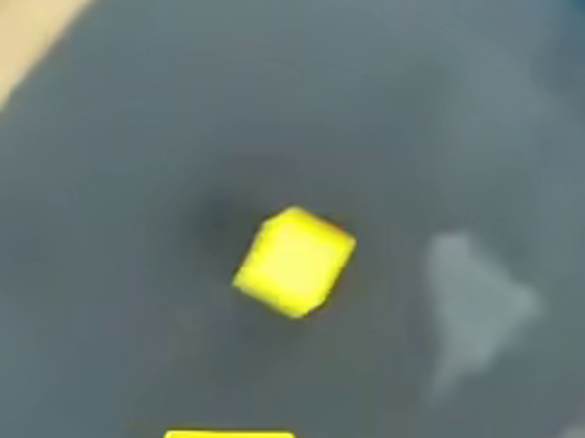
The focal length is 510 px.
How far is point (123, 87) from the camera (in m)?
0.245
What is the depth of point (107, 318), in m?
0.241
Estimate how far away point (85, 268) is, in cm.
24.4
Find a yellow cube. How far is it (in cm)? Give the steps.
Position in the image: (294, 261)
Opposite edges: (271, 304), (317, 219)
Size in pixels = sqrt((317 - 271)^2 + (304 - 219)^2) = 97 px
Real size: about 3.8 cm
Distance from the camera = focal length * real size / size in pixels = 510 * 3.8 / 97 = 20.0 cm
